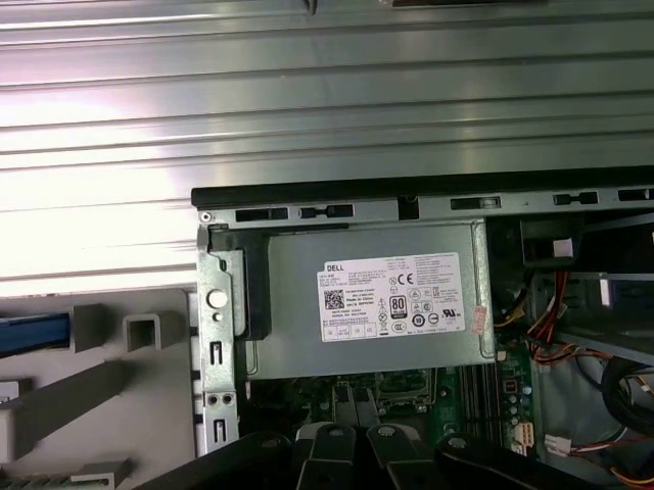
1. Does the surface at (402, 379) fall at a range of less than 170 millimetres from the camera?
no
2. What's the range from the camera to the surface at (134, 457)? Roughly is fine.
About 351 millimetres.
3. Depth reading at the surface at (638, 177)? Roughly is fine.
Looks like 215 millimetres.
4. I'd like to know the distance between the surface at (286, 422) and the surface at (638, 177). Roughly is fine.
approx 301 millimetres
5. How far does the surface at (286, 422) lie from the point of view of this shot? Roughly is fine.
Approximately 340 millimetres.
